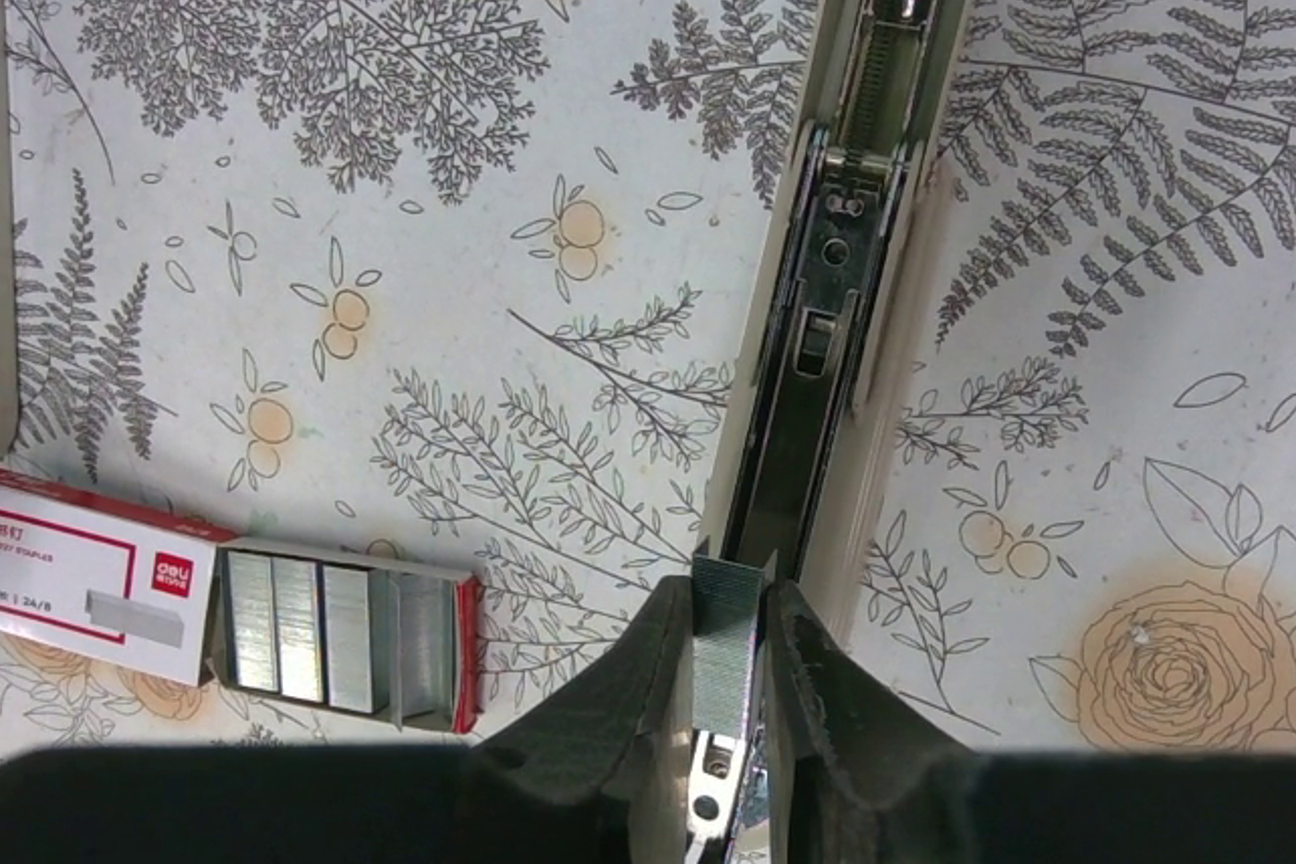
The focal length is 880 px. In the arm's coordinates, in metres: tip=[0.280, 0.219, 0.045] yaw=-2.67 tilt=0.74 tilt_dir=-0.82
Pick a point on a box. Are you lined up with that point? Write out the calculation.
Box: pixel (81, 572)
Spot straight below the gripper: (730, 599)
Offset right in the image ≈ -0.172 m
Offset up in the image ≈ -0.011 m (as if seen from straight overhead; perspective puts the point's pixel above the landing spot)
Image right, in the arm's axes = (cos(yaw), sin(yaw)) = (cos(-2.67), sin(-2.67)) = (-0.891, -0.454)
Image up, in the arm's axes = (-sin(yaw), cos(yaw)) = (0.454, -0.891)
Move = offset right · image right + offset up · image up = -0.172 · (-0.891, -0.454) + (-0.011) · (0.454, -0.891) = (0.148, 0.088) m
Target = tip + move = (0.280, 0.219) + (0.148, 0.088) = (0.428, 0.307) m
Distance to move = √(0.148² + 0.088²) = 0.172 m
Lined up (within 0.02 m)? 0.172 ≥ 0.02, so no
